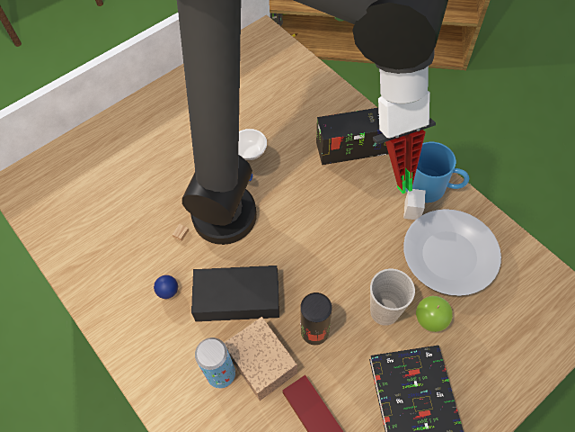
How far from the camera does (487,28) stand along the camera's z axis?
91.37 inches

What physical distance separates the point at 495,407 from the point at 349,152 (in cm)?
57.8

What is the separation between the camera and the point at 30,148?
1293mm

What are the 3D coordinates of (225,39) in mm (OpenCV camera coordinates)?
(-78, -222, 719)

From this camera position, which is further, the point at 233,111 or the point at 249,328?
the point at 249,328

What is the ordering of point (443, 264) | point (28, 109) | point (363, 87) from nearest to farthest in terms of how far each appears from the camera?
point (443, 264), point (28, 109), point (363, 87)

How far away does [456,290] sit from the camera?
1.090 m

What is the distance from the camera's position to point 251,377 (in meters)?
0.976

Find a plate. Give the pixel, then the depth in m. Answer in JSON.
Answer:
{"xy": [452, 252], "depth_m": 1.146}

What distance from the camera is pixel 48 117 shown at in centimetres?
126.4

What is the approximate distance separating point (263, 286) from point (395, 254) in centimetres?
28.1

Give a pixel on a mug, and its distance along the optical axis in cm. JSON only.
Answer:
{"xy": [437, 166], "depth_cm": 122.6}

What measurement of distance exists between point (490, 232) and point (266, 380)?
534mm

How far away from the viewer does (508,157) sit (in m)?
2.001

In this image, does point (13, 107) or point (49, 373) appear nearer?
point (13, 107)

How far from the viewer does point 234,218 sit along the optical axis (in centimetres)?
115.2

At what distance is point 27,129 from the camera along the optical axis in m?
1.249

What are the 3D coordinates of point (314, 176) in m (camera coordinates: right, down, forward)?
(0.060, -0.086, 1.249)

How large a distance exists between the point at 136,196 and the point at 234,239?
25.0 cm
